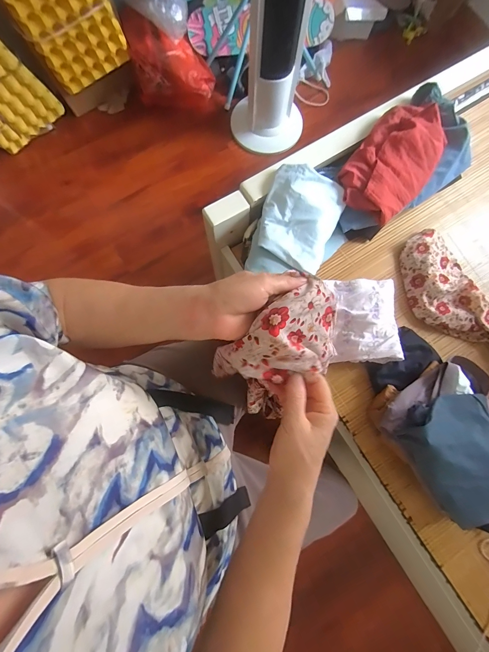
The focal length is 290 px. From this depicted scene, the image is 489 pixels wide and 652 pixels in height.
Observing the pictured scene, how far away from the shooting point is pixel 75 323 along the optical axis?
0.34 m

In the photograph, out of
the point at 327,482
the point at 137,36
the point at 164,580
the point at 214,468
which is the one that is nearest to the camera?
the point at 164,580

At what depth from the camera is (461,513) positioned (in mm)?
546

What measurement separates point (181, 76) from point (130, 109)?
0.863 ft

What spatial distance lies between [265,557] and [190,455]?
0.434ft

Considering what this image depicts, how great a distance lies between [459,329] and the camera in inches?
25.74

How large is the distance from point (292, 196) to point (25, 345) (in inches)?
22.00

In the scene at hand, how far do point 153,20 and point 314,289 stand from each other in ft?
4.42

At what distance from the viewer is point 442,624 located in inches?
26.02

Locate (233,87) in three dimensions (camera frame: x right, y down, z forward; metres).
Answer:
(-0.044, -0.971, 1.198)

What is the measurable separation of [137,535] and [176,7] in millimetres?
1516

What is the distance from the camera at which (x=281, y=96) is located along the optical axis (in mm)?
1066

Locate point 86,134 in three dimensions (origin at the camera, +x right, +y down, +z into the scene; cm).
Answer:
(-65.0, -78.7, 121.0)

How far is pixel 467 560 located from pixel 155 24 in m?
1.80

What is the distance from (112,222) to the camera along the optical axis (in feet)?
3.81

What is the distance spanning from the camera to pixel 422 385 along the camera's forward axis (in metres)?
0.60

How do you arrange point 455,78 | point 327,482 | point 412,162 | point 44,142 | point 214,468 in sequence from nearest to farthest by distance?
point 214,468, point 327,482, point 412,162, point 455,78, point 44,142

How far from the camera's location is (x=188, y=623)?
22.4 centimetres

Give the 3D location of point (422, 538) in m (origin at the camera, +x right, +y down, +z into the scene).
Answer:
(0.362, 0.432, 0.599)

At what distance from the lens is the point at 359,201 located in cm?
62.1

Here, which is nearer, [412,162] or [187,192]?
[412,162]

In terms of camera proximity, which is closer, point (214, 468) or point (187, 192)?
point (214, 468)

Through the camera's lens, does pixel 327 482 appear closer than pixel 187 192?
Yes
